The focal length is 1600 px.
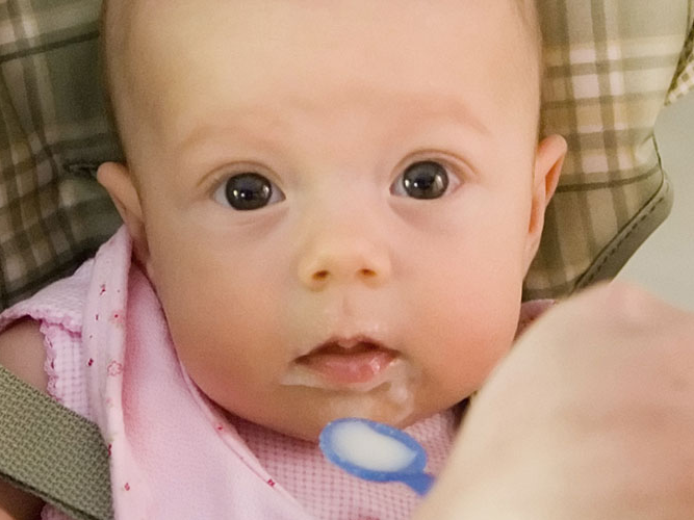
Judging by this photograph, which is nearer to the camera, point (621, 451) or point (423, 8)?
point (621, 451)

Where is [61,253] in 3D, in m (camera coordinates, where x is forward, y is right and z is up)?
(0.94, -0.17, 0.00)

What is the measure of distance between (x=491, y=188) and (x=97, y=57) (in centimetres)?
23

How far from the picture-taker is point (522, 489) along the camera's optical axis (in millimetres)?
461

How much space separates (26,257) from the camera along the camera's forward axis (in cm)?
91

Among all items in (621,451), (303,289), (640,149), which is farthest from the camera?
(640,149)

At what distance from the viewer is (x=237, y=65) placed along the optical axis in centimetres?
80

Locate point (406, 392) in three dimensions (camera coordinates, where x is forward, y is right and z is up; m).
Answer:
(0.83, 0.03, -0.07)

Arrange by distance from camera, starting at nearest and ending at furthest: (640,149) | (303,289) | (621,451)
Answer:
1. (621,451)
2. (303,289)
3. (640,149)

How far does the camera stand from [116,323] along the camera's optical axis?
86 centimetres

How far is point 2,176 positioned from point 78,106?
60mm

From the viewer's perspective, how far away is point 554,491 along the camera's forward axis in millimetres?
456

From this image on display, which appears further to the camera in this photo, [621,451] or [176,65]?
[176,65]

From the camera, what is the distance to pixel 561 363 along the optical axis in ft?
1.63

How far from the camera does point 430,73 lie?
0.80 metres

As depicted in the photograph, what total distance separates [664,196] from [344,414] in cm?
26

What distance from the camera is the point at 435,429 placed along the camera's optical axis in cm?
90

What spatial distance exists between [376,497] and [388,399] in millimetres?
62

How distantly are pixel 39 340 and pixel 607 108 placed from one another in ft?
1.13

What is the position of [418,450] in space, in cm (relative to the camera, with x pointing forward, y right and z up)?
(64, 3, -8)

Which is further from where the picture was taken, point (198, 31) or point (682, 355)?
point (198, 31)

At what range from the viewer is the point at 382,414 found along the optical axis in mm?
830
